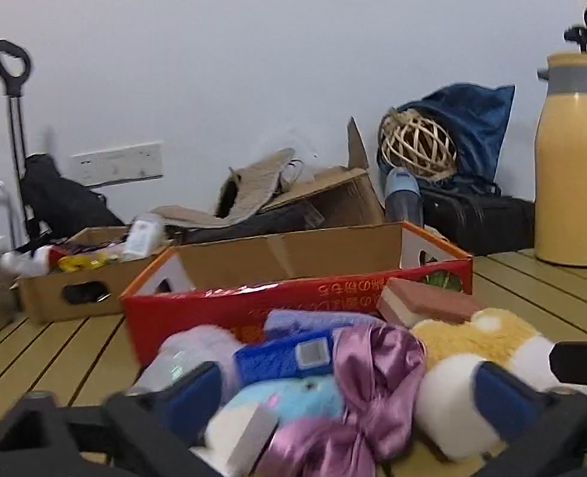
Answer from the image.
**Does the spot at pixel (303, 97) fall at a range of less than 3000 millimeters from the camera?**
yes

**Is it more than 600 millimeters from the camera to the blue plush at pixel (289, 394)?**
no

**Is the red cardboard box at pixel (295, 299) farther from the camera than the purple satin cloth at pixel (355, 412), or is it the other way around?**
red cardboard box

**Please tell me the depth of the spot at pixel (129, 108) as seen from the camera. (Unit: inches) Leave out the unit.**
42.2

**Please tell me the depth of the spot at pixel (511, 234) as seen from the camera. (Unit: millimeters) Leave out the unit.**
834

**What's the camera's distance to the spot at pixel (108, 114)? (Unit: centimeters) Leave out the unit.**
106.9

